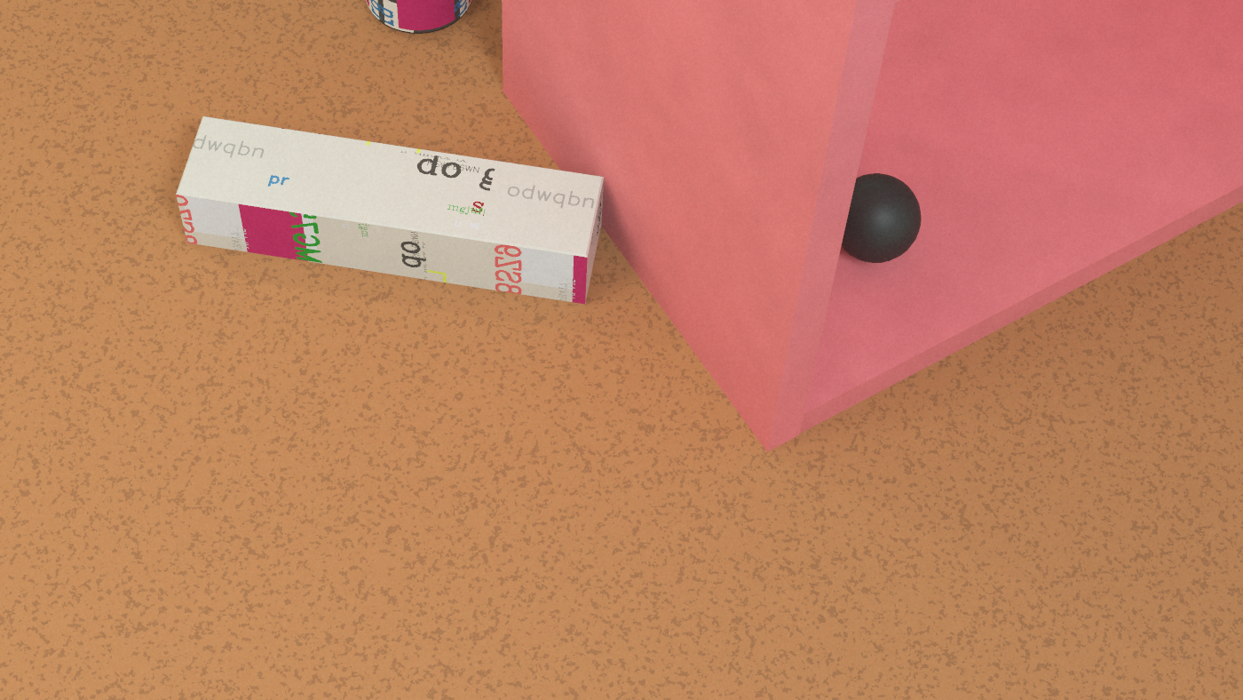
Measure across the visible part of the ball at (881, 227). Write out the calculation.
True size: about 3.9 cm
Endpoints: (874, 262), (893, 176)
Size in pixels = sqrt((893 - 874)^2 + (262 - 176)^2) = 88 px
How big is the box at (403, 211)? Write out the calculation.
True size: about 18.7 cm
Endpoints: (182, 177), (598, 241)
Size in pixels = sqrt((598 - 182)^2 + (241 - 177)^2) = 421 px
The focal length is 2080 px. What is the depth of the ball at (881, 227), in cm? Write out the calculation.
Distance from the camera = focal length * true size / size in pixels = 2080 * 3.9 / 88 = 92.2 cm
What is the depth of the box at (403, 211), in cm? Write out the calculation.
Distance from the camera = focal length * true size / size in pixels = 2080 * 18.7 / 421 = 92.4 cm
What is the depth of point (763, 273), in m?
0.82
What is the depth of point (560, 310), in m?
0.94
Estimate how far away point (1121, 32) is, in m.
1.02
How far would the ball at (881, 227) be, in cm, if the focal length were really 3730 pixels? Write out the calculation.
Distance from the camera = focal length * true size / size in pixels = 3730 * 3.9 / 88 = 165.3 cm
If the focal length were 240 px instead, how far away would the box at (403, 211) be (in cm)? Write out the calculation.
Distance from the camera = focal length * true size / size in pixels = 240 * 18.7 / 421 = 10.7 cm
